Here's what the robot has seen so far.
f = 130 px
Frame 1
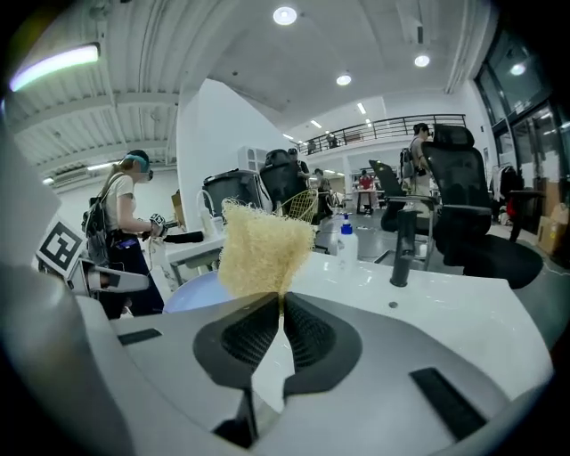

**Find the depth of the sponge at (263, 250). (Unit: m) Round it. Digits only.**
0.1

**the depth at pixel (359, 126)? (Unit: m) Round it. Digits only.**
4.1

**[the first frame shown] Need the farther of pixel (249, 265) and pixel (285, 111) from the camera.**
pixel (285, 111)

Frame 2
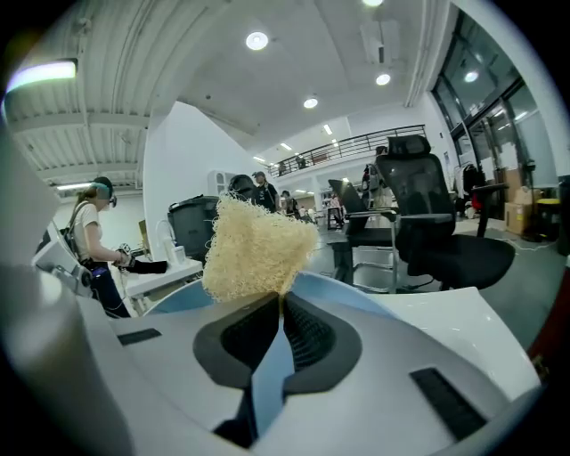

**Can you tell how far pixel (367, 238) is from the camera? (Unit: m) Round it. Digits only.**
0.9

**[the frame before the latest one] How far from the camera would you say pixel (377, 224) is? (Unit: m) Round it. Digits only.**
2.4

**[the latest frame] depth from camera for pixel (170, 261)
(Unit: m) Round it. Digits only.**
0.9

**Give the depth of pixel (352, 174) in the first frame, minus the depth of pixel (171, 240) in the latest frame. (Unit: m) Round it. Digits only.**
3.7

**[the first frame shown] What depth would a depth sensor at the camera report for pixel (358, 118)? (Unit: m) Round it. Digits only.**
4.0

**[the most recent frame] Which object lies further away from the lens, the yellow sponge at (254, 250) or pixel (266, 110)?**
pixel (266, 110)

